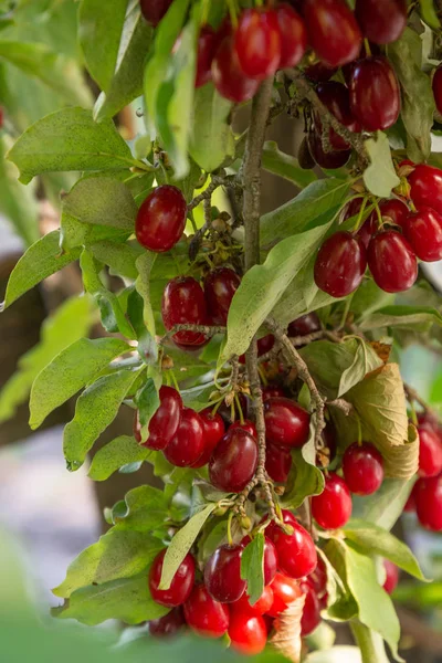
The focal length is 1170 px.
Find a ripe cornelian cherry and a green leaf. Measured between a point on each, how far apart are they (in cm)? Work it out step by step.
Ripe cornelian cherry: at (375, 93), depth ≈ 30.0 cm
Green leaf: at (413, 93), depth ≈ 31.8 cm
Gap in the image plane ≈ 1.3 cm
Depth gap = 31.8 − 30.0 = 1.8 cm
Distance = √(gap in the image plane² + depth gap²) = √(1.3² + 1.8²) = 2.2 cm
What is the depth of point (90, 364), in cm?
34.2
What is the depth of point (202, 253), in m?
0.35
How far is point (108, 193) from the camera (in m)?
0.33
